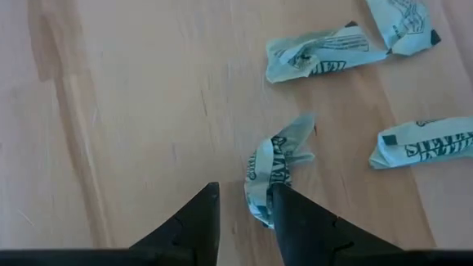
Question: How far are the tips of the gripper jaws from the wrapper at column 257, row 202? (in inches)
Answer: 0.2 in

